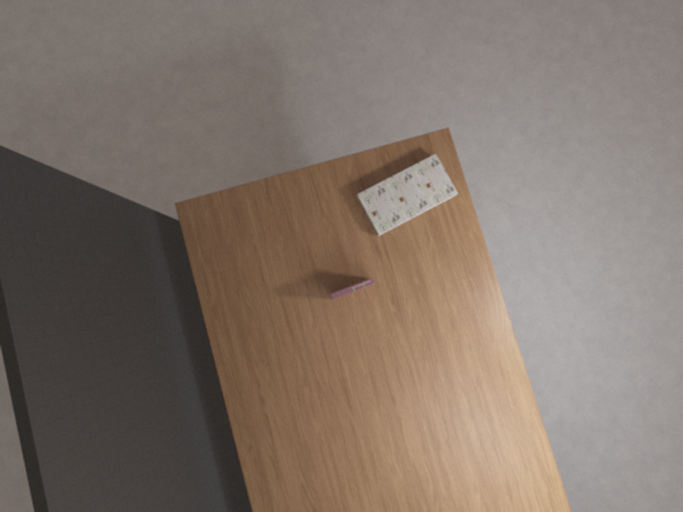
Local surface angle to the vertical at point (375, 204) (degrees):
90°
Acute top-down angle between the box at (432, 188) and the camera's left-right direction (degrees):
28°
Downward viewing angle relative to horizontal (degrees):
85°
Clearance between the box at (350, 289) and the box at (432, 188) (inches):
5 inches
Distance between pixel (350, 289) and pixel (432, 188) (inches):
15 inches
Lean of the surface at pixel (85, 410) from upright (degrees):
0°
